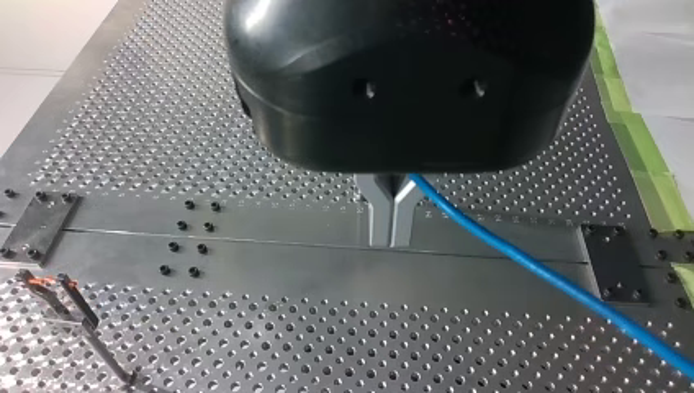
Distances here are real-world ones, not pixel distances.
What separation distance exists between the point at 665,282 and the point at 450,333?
9.41 inches

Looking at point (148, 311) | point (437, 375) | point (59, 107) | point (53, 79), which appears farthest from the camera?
point (53, 79)

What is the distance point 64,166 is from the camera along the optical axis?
61.5 cm

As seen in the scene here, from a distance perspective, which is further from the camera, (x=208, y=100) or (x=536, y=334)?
(x=208, y=100)

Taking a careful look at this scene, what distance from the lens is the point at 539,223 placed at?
0.569 m

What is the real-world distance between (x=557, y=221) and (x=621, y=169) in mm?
134

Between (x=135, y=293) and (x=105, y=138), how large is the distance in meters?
0.254

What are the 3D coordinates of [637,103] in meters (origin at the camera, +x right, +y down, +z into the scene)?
(0.408, -0.155, 0.715)

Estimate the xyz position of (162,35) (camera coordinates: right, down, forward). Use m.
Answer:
(-0.308, -0.287, 0.811)

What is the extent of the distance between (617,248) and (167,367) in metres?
0.476

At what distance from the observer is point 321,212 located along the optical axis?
574mm

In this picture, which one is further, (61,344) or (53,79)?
(53,79)

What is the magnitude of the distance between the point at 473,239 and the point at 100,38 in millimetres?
669

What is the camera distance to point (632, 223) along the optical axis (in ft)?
1.871

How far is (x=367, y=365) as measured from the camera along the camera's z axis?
0.456m

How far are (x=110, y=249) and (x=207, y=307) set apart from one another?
13.4cm

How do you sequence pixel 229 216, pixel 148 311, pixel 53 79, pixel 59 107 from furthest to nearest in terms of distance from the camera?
pixel 53 79 → pixel 59 107 → pixel 229 216 → pixel 148 311

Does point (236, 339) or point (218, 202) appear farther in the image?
point (218, 202)

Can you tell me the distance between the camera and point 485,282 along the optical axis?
0.516m

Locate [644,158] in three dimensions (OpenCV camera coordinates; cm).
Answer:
(37.4, -6.9, 64.1)

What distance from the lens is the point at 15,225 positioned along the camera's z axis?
548mm

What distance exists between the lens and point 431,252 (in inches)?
21.30

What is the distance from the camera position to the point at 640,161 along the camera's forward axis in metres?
0.638
